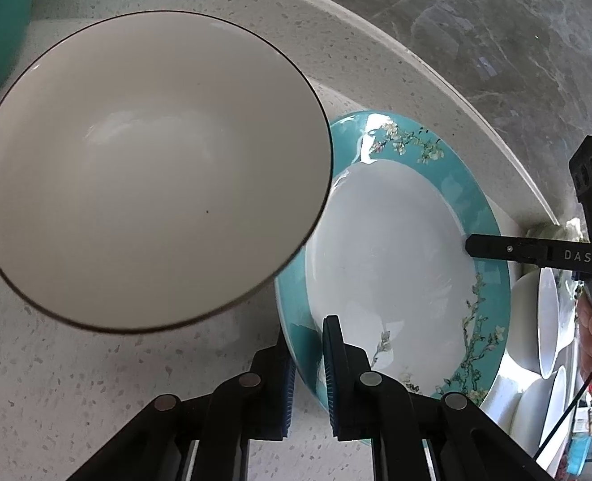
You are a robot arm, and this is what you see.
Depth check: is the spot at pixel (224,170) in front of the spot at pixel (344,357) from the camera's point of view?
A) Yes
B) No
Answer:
B
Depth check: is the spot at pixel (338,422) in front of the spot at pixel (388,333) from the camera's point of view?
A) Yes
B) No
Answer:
A
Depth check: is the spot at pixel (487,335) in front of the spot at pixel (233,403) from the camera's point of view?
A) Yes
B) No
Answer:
B
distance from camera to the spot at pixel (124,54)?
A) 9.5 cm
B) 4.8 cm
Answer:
A
